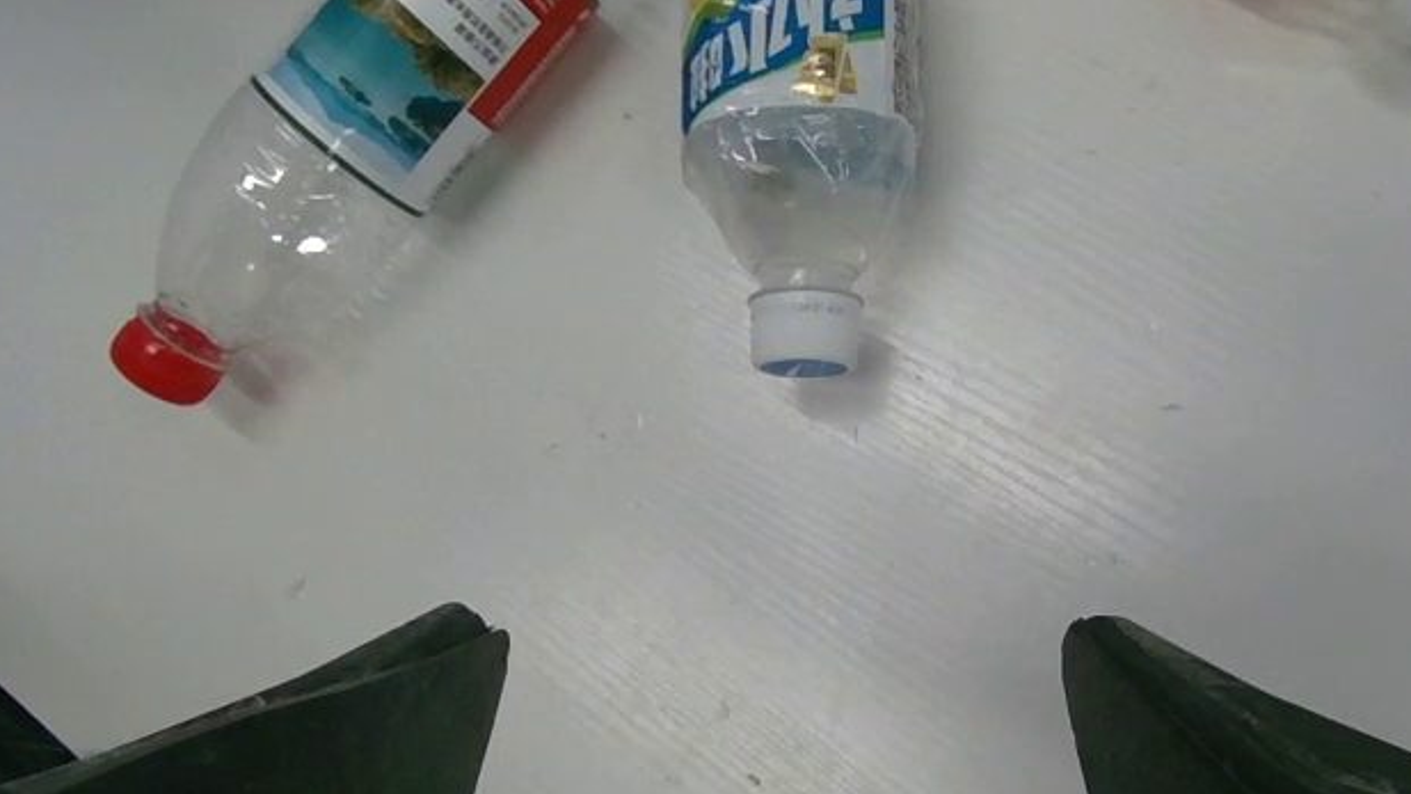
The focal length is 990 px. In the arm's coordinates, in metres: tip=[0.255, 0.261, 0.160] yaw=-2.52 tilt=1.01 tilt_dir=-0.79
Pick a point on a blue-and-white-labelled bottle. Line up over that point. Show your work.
Blue-and-white-labelled bottle: at (799, 124)
Going straight down, the gripper lands at: (905, 623)
Offset right in the picture ≈ -0.018 m
Offset up in the picture ≈ 0.126 m
Picture right, in the arm's axes = (cos(yaw), sin(yaw)) = (cos(-2.52), sin(-2.52)) = (-0.813, -0.582)
Picture up, in the arm's axes = (-sin(yaw), cos(yaw)) = (0.582, -0.813)
Move = offset right × picture right + offset up × picture up = -0.018 × (-0.813, -0.582) + 0.126 × (0.582, -0.813) = (0.088, -0.092) m
New position = tip + move = (0.255, 0.261) + (0.088, -0.092) = (0.343, 0.169) m
Distance to move = √(0.088² + (-0.092)²) = 0.127 m
Lined up before moving (within 0.02 m)? 0.127 ≥ 0.02, so no
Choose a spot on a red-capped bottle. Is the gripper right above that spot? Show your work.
Red-capped bottle: at (325, 159)
Going straight down, the gripper lands at: (905, 623)
Offset right in the picture ≈ -0.164 m
Offset up in the picture ≈ 0.136 m
Picture right, in the arm's axes = (cos(yaw), sin(yaw)) = (cos(-2.52), sin(-2.52)) = (-0.813, -0.582)
Picture up, in the arm's axes = (-sin(yaw), cos(yaw)) = (0.582, -0.813)
Move = offset right × picture right + offset up × picture up = -0.164 × (-0.813, -0.582) + 0.136 × (0.582, -0.813) = (0.212, -0.015) m
New position = tip + move = (0.255, 0.261) + (0.212, -0.015) = (0.467, 0.246) m
Distance to move = √(0.212² + (-0.015)²) = 0.213 m
Lined up (within 0.02 m)? 0.213 ≥ 0.02, so no
